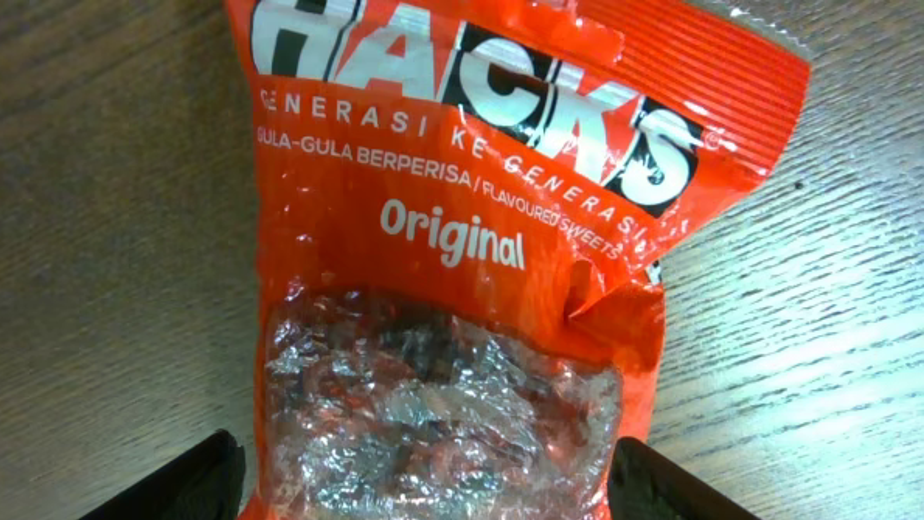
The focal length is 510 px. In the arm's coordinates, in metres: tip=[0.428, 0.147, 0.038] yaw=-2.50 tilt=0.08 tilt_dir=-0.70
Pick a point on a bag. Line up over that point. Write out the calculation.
Bag: pixel (508, 140)
Going straight down, the gripper lands at: (423, 426)
Error right in the image ~ 0.014 m
Error up in the image ~ 0.058 m
Image right, in the arm's axes = (cos(yaw), sin(yaw)) = (cos(-2.50), sin(-2.50)) = (-0.801, -0.598)
Image up, in the arm's axes = (-sin(yaw), cos(yaw)) = (0.598, -0.801)
Move = error right * image right + error up * image up = 0.014 * (-0.801, -0.598) + 0.058 * (0.598, -0.801) = (0.023, -0.055) m
New position = tip + move = (0.428, 0.147) + (0.023, -0.055) = (0.451, 0.092) m
Length of the move = sqrt(0.023**2 + (-0.055)**2) = 0.060 m
Lined up to begin with (within 0.02 m)? 0.060 >= 0.02, so no
